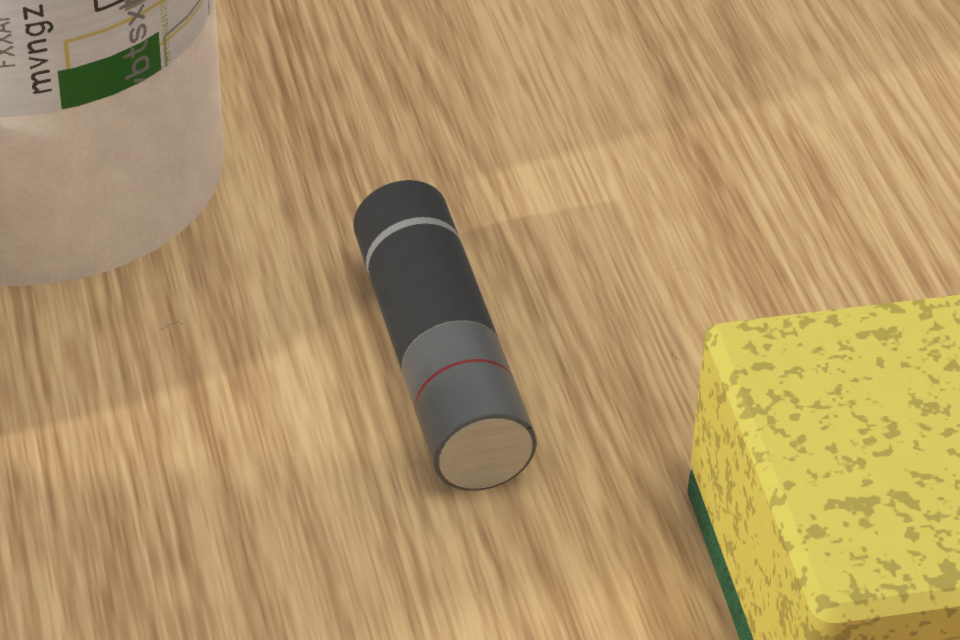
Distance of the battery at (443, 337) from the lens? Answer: about 444mm
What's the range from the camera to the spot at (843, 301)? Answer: about 480mm
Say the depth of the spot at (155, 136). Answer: about 471mm
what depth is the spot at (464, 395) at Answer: about 433mm
